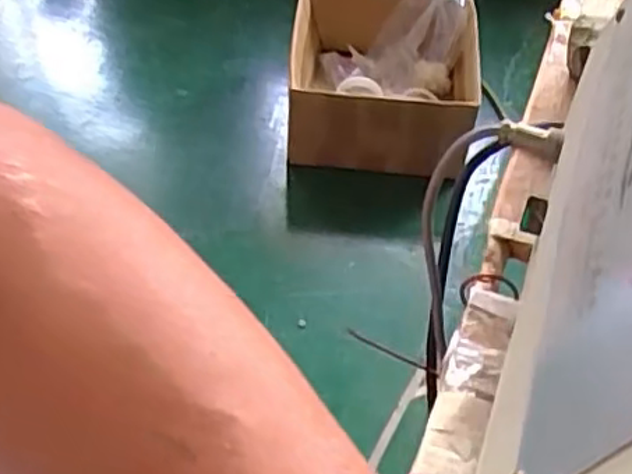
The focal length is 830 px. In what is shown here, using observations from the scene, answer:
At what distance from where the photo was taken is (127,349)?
0.201m

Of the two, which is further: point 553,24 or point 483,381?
point 553,24

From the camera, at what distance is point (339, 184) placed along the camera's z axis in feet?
4.988

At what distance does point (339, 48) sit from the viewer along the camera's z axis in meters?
1.615

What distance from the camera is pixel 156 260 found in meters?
0.222

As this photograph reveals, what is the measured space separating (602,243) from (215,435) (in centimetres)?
13.0

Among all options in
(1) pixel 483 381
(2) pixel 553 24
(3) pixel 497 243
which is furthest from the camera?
(2) pixel 553 24

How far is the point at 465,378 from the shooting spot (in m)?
0.403

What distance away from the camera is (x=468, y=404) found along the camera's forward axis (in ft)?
1.298

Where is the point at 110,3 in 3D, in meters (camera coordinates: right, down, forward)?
(-0.453, -0.522, 1.856)

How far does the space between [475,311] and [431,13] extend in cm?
119.0

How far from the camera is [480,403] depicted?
395mm

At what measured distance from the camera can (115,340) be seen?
0.202 metres

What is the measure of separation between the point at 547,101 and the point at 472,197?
0.863 m

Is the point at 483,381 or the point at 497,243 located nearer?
the point at 483,381

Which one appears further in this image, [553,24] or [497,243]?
[553,24]

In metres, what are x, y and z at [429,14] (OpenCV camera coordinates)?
(0.213, -0.417, 1.516)

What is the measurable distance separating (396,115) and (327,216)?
25.5 centimetres

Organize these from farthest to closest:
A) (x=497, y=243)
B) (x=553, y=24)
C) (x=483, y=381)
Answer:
(x=553, y=24)
(x=497, y=243)
(x=483, y=381)

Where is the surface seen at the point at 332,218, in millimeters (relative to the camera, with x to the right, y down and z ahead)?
(34, -36, 1536)

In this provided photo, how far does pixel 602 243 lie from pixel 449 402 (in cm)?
17.1

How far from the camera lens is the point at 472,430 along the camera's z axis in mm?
389

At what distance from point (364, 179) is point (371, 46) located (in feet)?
0.953
